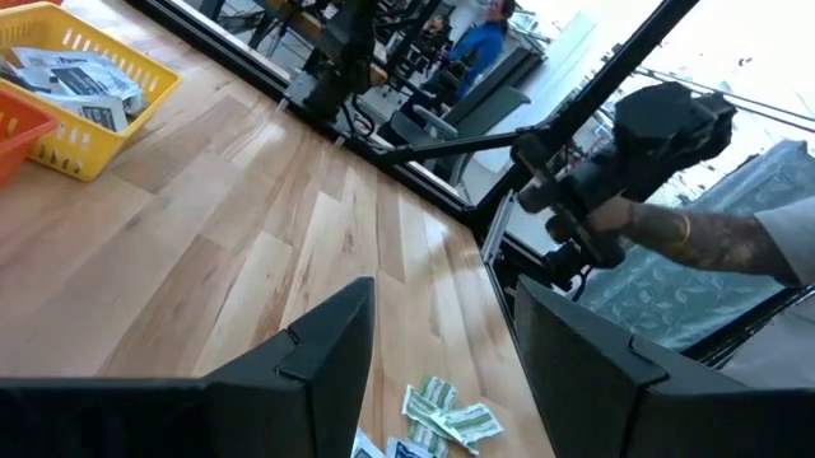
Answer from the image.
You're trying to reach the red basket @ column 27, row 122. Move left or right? For the red basket @ column 27, row 122, it's left.
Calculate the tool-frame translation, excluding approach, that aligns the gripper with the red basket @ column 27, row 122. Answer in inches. Move 9.7 inches left and 1.3 inches up.
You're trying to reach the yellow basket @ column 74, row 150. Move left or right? For the yellow basket @ column 74, row 150, it's left.
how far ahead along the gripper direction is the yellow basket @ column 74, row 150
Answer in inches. 7.6 inches forward.
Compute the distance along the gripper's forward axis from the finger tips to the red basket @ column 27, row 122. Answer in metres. 0.162 metres from the fingertips.
